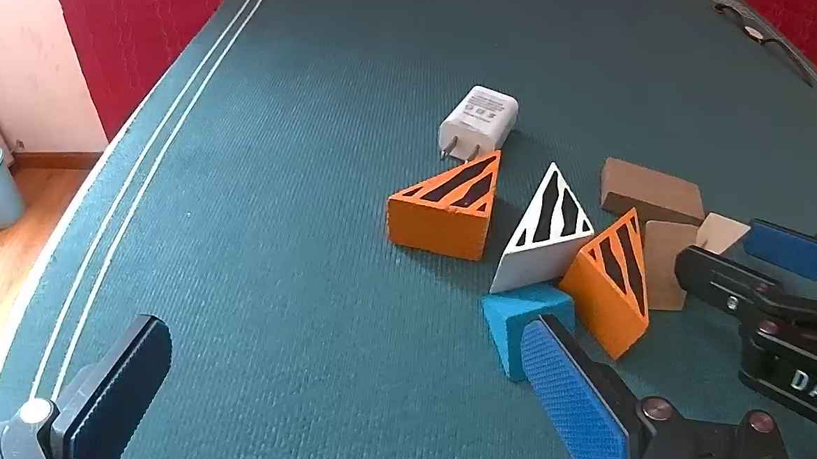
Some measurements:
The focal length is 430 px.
Operator: How broad is the white plug?
Robot: 3.0 cm
Operator: So how far away from us is the white plug in this picture?
Robot: 20.3 cm
